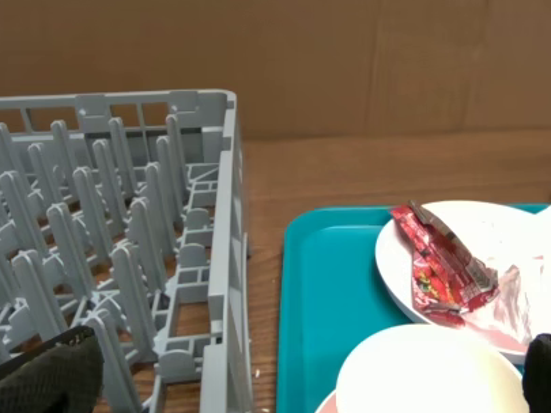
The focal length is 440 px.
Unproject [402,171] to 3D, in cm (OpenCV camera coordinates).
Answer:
(15.4, -4.2, 52.4)

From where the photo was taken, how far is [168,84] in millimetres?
569

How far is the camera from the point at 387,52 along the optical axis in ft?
1.83

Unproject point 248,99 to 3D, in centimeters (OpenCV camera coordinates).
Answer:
(-3.4, -14.0, 58.3)

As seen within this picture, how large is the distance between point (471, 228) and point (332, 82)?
0.909ft

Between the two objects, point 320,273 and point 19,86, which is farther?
point 19,86

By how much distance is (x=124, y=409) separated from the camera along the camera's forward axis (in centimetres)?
23.9

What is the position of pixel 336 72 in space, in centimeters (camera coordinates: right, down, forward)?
(8.1, -17.5, 56.8)

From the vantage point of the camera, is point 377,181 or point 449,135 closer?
point 377,181

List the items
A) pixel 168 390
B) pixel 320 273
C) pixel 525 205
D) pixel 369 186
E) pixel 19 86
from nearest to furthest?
pixel 168 390 < pixel 320 273 < pixel 525 205 < pixel 369 186 < pixel 19 86

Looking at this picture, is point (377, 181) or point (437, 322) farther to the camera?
point (377, 181)

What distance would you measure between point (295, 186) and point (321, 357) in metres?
0.24

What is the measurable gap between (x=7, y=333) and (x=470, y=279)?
0.32 meters

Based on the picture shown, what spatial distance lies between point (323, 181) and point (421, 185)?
0.11 m

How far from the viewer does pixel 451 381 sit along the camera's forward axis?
184mm

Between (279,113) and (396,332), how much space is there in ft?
1.44

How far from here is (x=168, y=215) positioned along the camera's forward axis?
14.99 inches

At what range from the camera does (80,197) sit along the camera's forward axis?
0.36 metres

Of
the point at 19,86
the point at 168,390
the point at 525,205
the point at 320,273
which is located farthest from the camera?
the point at 19,86

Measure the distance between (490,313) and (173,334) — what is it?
217 millimetres

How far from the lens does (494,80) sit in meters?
0.59

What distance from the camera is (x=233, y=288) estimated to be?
0.24 m

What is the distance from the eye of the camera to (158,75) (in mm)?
560
